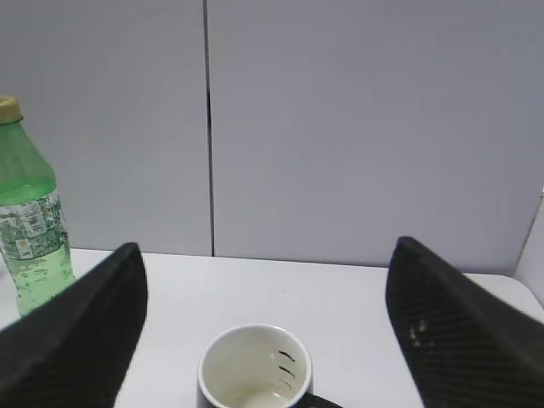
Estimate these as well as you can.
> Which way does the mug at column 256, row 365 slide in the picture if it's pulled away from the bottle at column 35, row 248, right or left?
right
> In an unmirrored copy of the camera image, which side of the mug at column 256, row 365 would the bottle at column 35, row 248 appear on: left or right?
left
